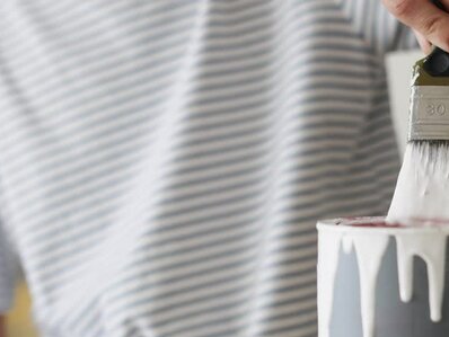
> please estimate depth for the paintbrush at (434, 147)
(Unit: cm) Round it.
83
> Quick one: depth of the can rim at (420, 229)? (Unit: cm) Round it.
80
